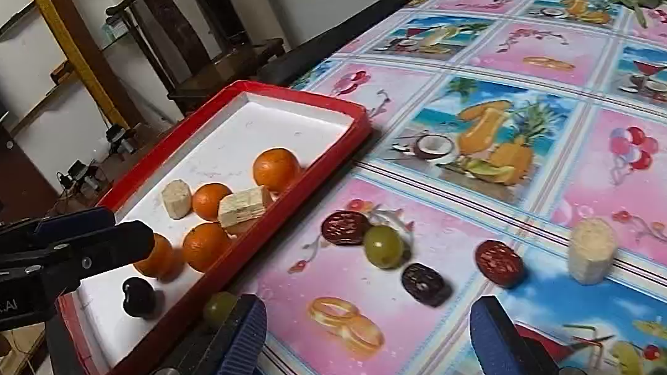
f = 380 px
Query: Looking through the back of a transparency of this image, is the green grape at (381, 244) on the right or left of the dark wrinkled date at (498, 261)?
Result: Right
Query: Moving the red-rimmed white foam tray at (216, 143) away from the photo's centre by pulling: which side is the puller on, left or right?
Result: Left
Query: Between the green grape at (381, 244) and the dark wrinkled date, which would max() with key set to pixel x return, the green grape at (381, 244) or the dark wrinkled date?
Result: The dark wrinkled date
